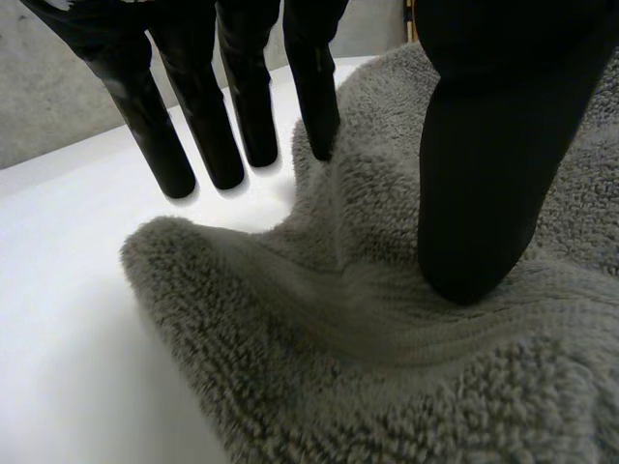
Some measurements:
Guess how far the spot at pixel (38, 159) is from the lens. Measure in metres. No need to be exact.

0.53 metres

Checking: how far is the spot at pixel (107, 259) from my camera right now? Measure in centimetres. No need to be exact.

29 centimetres

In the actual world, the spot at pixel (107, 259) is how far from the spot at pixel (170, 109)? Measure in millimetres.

456 millimetres

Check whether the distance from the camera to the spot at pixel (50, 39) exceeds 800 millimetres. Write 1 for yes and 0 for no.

0

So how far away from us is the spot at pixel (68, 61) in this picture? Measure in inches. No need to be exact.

22 inches

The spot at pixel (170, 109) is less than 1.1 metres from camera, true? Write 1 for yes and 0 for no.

1

